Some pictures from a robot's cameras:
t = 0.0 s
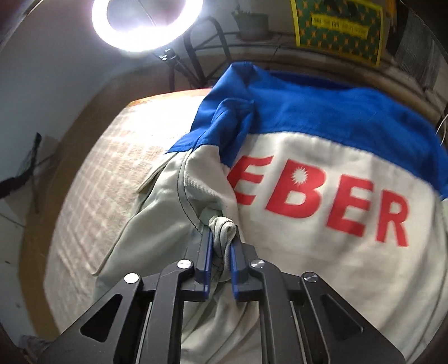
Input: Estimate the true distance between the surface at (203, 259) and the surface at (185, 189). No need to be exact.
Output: 62 millimetres
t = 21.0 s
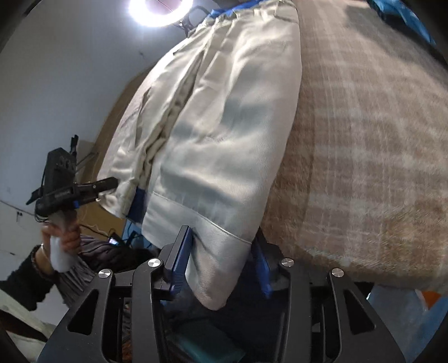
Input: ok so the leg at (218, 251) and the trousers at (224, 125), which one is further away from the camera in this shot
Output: the trousers
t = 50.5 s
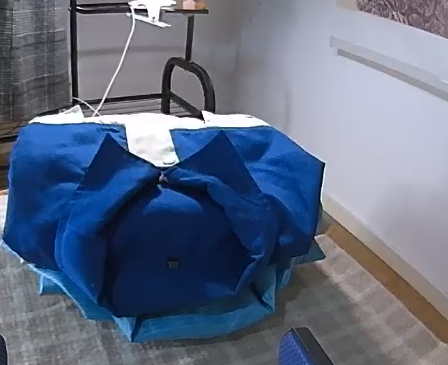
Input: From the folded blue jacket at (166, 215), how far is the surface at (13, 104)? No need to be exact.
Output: 620 millimetres
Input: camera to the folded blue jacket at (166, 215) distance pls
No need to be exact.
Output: 388 millimetres
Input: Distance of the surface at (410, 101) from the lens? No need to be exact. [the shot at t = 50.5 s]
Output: 985 millimetres
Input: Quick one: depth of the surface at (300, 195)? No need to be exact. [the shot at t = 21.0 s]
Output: 121 millimetres
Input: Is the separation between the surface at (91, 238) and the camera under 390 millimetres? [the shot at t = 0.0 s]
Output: yep
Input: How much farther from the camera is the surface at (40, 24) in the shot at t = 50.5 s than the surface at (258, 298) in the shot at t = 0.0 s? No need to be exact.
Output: 768 millimetres
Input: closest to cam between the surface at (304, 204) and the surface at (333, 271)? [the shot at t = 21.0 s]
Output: the surface at (333, 271)
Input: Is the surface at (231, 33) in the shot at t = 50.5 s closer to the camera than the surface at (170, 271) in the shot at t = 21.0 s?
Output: nope
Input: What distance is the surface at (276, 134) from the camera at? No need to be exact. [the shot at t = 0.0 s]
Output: 163 millimetres
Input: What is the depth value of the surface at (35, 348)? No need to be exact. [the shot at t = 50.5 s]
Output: 341 millimetres
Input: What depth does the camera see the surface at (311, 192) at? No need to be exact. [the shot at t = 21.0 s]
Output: 117 millimetres
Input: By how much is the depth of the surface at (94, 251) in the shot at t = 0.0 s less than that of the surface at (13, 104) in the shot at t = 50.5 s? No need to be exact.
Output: 637 millimetres
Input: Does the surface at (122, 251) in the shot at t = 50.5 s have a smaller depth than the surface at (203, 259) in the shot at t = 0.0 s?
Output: nope
